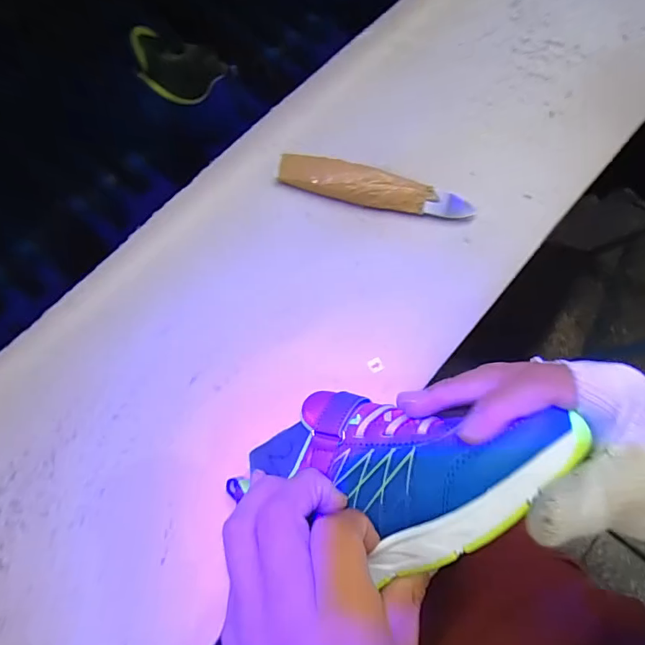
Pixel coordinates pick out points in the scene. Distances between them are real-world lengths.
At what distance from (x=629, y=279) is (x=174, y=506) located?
1.16 metres

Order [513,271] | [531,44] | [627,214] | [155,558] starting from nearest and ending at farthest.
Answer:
1. [155,558]
2. [513,271]
3. [531,44]
4. [627,214]

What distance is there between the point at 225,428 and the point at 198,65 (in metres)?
0.33

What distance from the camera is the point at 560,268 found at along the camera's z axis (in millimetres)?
1169

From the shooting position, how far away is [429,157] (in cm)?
39.7

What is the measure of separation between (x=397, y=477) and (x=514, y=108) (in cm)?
36.5

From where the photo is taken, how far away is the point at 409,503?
21.9 centimetres

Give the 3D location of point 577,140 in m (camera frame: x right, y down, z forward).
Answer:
(0.229, -0.163, 0.398)

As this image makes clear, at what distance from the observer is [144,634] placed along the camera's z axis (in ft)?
0.93

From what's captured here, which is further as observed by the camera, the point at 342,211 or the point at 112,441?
the point at 342,211

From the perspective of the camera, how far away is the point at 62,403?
32.2cm

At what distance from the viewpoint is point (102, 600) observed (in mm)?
284

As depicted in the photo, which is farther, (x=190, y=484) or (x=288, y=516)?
(x=190, y=484)

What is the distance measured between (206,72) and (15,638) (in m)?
0.46

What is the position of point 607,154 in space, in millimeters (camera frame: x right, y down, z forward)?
(254, -150, 396)

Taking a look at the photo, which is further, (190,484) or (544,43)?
(544,43)

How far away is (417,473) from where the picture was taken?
219mm

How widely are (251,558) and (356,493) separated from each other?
62 millimetres

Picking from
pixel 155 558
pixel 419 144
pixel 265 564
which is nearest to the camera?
pixel 265 564

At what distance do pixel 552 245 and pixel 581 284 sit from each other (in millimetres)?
125

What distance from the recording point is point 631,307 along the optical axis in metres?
1.08

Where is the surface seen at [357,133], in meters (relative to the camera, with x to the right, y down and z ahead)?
(0.031, -0.168, 0.396)

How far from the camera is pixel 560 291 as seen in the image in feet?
3.87
